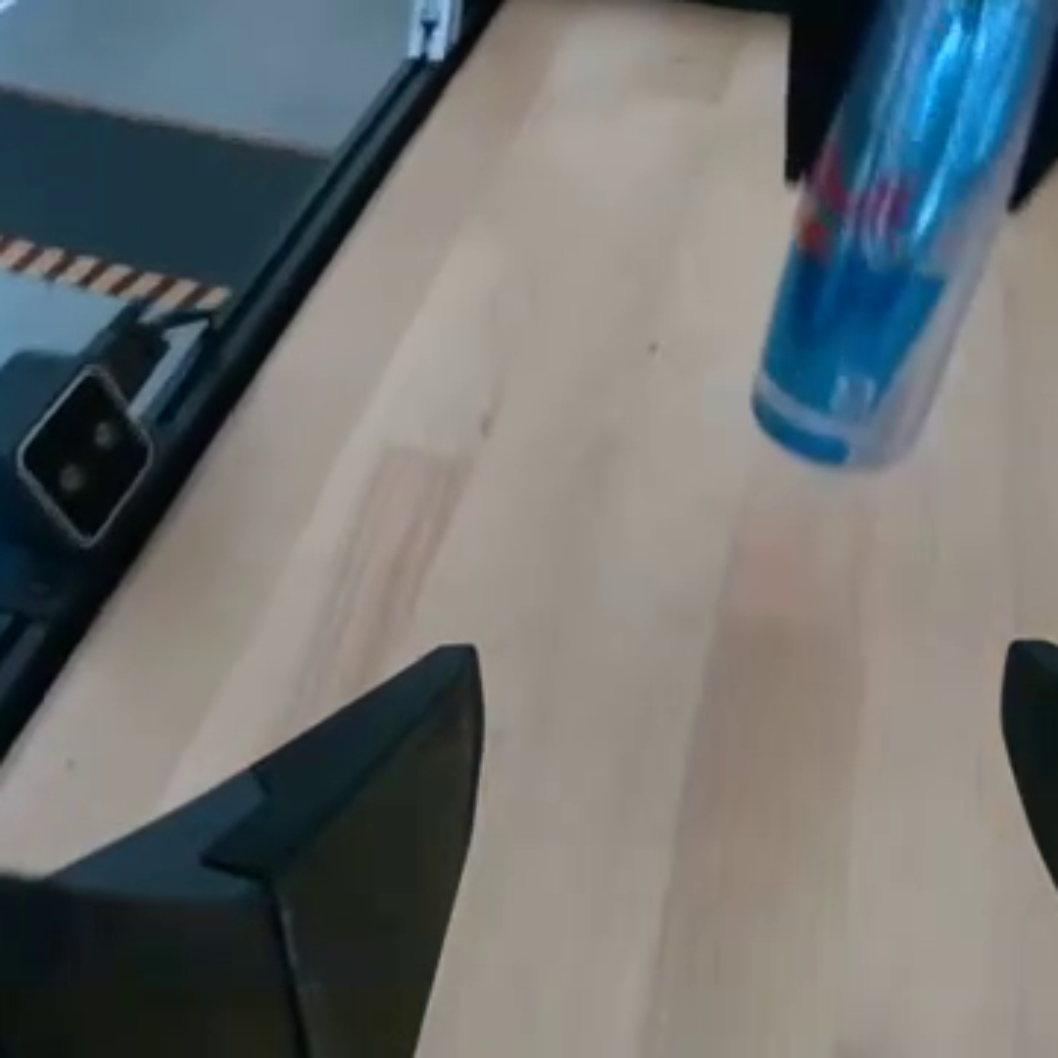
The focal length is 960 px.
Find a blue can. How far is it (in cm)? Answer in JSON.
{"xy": [912, 174], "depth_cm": 22.1}
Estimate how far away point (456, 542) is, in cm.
31.5
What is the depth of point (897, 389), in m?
0.26
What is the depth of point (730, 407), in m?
0.36
